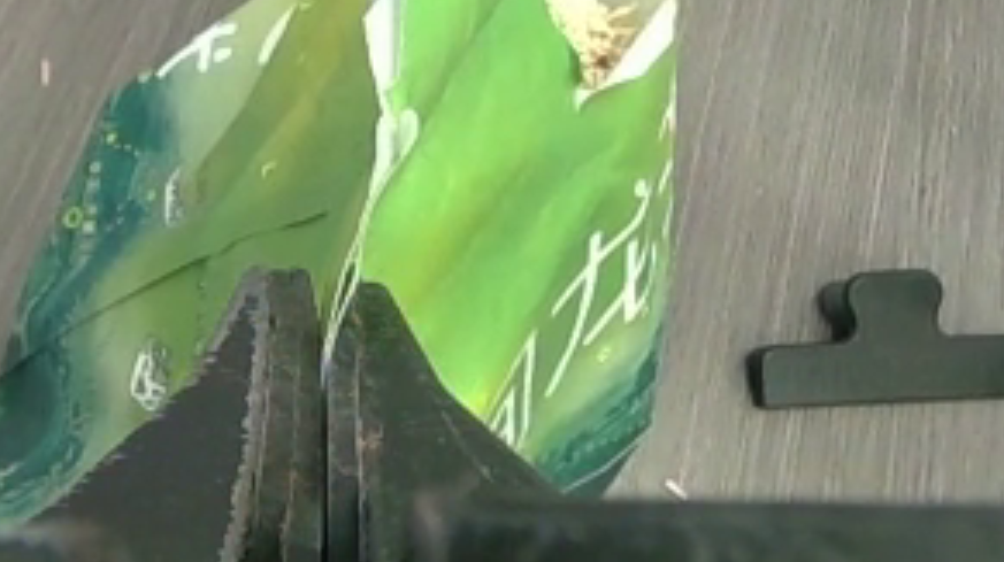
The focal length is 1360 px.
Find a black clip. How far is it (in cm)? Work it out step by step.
Pixel: (891, 353)
Opposite edges: (887, 274), (892, 401)
Size in the image = √((892 - 887)² + (401 - 274)²) = 127 px
Physical size ≈ 4.3 cm
Distance from the camera = focal length · physical size / size in the image = 1360 · 4.3 / 127 = 46.0 cm
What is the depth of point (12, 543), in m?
0.034
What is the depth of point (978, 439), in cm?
45.9
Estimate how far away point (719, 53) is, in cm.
52.0
